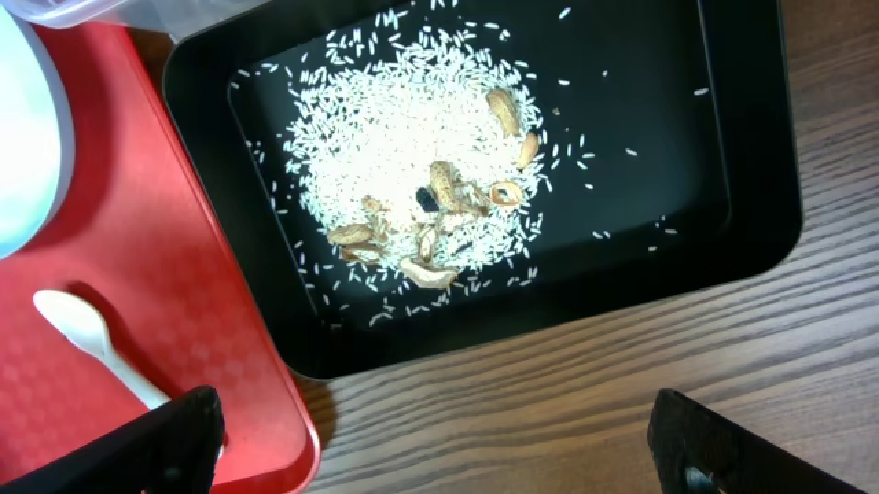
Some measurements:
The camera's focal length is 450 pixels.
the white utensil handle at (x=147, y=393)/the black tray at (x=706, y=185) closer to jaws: black tray
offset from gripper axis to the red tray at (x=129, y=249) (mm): left by 195; down by 47
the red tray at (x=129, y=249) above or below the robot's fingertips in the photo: above
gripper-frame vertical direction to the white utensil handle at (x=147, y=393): down
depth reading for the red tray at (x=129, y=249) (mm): 280
